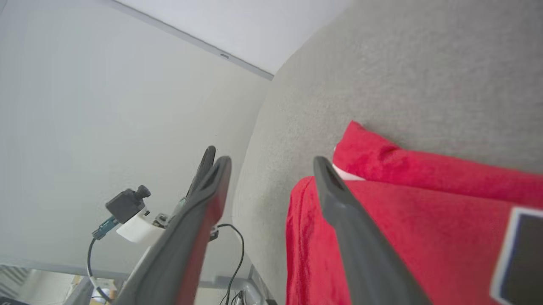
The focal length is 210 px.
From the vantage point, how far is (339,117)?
249 millimetres

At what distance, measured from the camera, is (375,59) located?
0.227 m

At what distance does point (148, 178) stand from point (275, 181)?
68.3 centimetres

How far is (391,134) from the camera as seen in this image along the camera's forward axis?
0.178 metres

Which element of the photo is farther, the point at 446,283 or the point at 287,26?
the point at 287,26

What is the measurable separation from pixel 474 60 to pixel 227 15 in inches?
30.17

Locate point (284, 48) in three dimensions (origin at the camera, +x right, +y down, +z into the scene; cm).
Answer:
(5.2, -39.0, 78.6)

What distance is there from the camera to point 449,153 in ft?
0.440

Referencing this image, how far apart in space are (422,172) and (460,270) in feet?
0.194

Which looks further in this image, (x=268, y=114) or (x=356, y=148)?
(x=268, y=114)

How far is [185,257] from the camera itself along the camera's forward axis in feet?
0.200

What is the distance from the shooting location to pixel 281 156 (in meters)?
0.360

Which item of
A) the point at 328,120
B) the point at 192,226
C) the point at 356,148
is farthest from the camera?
the point at 328,120

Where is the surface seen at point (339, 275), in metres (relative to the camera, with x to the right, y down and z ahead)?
(0.049, 0.091, 0.147)

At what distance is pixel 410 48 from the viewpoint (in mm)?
189

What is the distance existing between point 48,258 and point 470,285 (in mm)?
1206

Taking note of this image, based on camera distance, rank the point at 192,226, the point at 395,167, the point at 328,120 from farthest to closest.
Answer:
the point at 328,120, the point at 395,167, the point at 192,226

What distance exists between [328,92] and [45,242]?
3.655 feet

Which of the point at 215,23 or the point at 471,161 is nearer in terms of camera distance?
the point at 471,161

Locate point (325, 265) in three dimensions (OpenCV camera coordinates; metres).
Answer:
(0.043, 0.091, 0.160)

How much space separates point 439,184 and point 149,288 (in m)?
0.159

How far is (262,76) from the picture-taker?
39.72 inches

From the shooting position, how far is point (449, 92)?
145 mm
